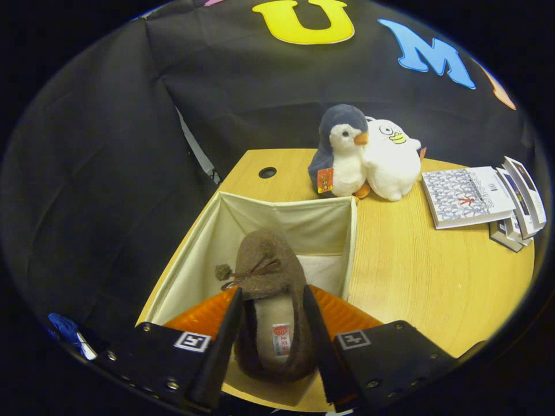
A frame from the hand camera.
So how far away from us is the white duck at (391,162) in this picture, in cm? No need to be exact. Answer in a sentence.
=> The estimated depth of the white duck at (391,162) from the camera is 33 cm.
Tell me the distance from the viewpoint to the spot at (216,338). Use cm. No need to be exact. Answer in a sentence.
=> The camera sees the spot at (216,338) at a depth of 6 cm.
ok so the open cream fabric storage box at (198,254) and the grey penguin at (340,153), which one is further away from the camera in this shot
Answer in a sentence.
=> Between the open cream fabric storage box at (198,254) and the grey penguin at (340,153), the greater distance from the camera belongs to the grey penguin.
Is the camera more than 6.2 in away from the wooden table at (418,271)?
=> yes
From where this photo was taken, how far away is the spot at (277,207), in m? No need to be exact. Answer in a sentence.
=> The spot at (277,207) has a depth from the camera of 0.23 m.
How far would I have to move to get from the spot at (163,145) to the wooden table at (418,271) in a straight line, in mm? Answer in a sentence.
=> The estimated distance from the wooden table at (418,271) to the spot at (163,145) is 953 mm.
